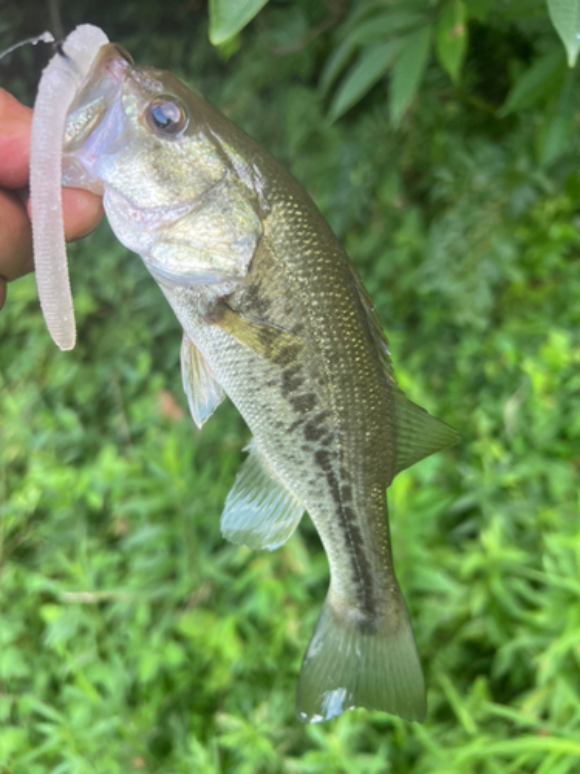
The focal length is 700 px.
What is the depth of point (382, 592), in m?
0.305
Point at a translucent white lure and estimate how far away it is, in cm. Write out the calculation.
Position in the image: (50, 177)
Edge pixels: (53, 338), (81, 25)
Apparent size = sqrt((81 - 53)**2 + (338 - 25)**2) = 314 px
True size ~ 10.2 cm
Depth = focal length * true size / apparent size = 700 * 10.2 / 314 = 22.7 cm
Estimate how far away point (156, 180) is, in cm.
25.6
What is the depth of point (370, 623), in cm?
30.6
